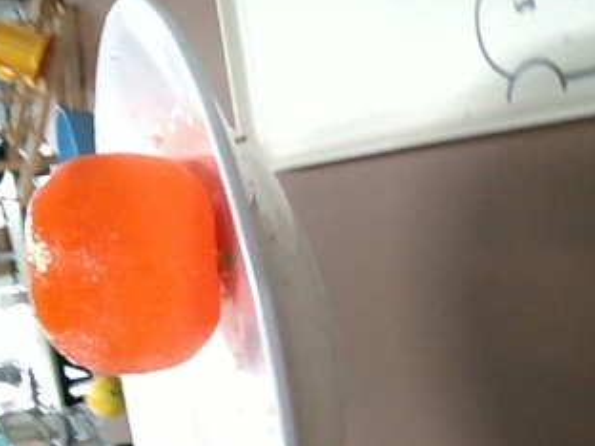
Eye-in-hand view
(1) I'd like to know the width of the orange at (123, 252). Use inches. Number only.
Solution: 2.1
